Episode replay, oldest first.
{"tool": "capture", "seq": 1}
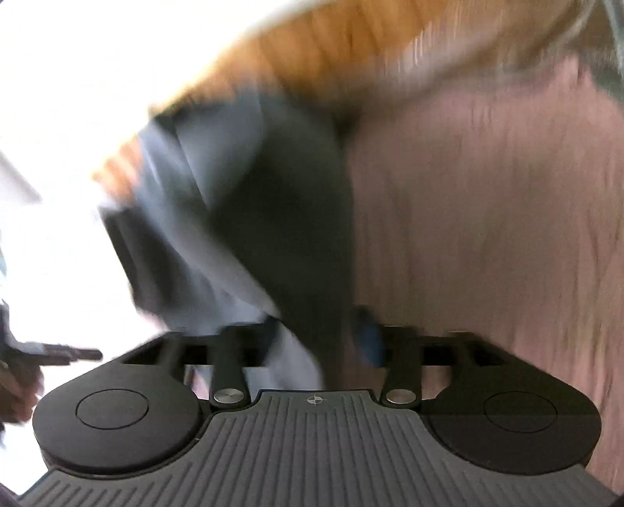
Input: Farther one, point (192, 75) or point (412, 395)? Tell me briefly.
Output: My answer is point (192, 75).
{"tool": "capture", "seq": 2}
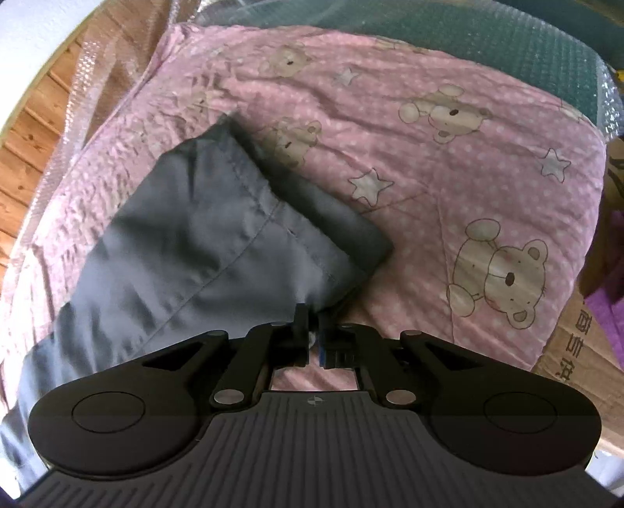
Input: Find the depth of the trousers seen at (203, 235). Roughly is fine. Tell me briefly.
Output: 19 centimeters.
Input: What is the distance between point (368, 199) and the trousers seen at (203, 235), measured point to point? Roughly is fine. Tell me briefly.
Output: About 12 centimeters, straight-line.
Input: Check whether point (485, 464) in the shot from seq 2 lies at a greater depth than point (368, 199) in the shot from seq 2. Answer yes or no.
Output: no
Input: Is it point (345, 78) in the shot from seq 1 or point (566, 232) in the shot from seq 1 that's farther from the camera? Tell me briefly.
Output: It's point (345, 78) in the shot from seq 1.
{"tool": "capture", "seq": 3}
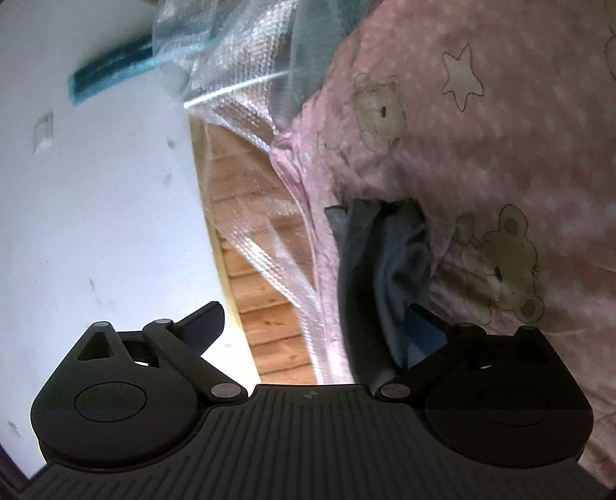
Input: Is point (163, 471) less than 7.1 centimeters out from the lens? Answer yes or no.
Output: yes
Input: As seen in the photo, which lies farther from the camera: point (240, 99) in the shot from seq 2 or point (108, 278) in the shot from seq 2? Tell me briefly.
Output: Point (240, 99) in the shot from seq 2 sits farther back.
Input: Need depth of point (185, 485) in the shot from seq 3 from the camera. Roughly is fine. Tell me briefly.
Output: 3 centimeters or so.
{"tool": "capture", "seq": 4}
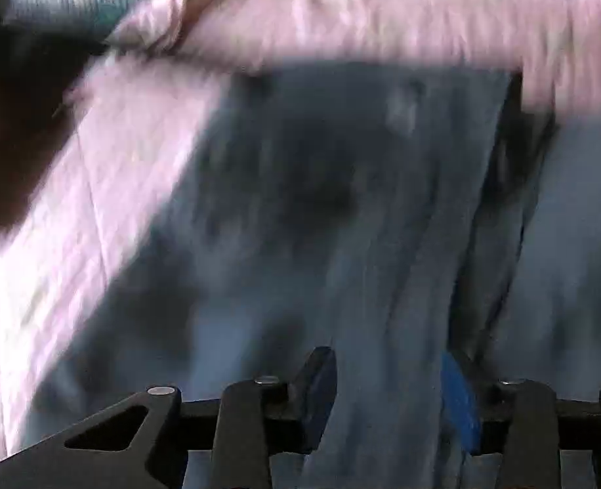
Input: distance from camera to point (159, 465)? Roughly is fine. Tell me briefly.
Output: I'd say 7 centimeters.
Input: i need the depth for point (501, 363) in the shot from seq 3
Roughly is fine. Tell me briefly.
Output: Approximately 6 centimeters.
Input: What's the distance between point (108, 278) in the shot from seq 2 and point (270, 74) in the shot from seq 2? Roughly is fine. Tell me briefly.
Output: It comes to 26 centimeters.
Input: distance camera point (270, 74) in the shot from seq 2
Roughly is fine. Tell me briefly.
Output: Point (270, 74) in the shot from seq 2 sits about 26 centimeters away.
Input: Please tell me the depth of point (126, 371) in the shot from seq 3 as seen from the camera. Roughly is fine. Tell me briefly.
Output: 6 centimeters from the camera.
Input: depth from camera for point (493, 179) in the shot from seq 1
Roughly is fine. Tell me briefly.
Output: It's 24 centimeters away.
